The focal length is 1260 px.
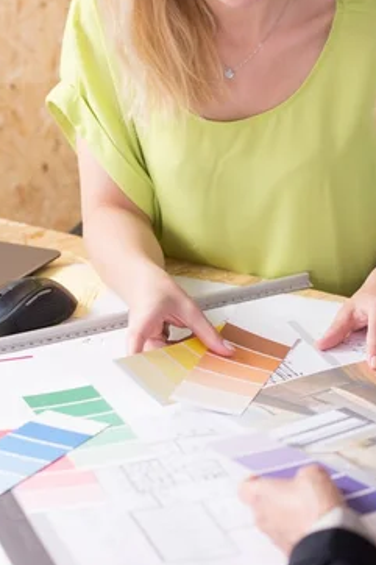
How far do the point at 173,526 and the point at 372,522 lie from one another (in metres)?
0.16

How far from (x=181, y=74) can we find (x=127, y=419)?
1.81 feet

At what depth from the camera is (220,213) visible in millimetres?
1601

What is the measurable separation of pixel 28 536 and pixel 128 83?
2.39 feet

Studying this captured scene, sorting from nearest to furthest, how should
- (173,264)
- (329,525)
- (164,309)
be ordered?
(329,525)
(164,309)
(173,264)

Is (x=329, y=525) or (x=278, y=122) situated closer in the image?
(x=329, y=525)

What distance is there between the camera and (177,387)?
124 cm

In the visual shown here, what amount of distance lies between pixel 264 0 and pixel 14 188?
3.42 feet

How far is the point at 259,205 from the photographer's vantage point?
159cm

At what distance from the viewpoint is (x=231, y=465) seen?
1101 millimetres

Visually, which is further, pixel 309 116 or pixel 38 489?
pixel 309 116

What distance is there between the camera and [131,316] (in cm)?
136

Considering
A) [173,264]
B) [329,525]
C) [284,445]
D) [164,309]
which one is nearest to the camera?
[329,525]

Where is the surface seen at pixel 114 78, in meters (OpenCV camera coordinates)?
(-0.09, -0.26, 1.62)

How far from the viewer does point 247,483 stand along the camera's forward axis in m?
1.05

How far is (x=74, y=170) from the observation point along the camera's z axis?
2515mm

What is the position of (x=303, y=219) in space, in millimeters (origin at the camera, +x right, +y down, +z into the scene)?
(145, -80, 1587)

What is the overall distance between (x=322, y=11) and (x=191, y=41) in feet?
0.57

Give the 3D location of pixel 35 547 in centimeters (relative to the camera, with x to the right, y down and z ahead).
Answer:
(-12, 21, 101)

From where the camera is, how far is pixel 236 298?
56.9 inches

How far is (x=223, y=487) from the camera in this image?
107 cm

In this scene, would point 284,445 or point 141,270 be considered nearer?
point 284,445

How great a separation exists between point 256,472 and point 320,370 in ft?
0.66
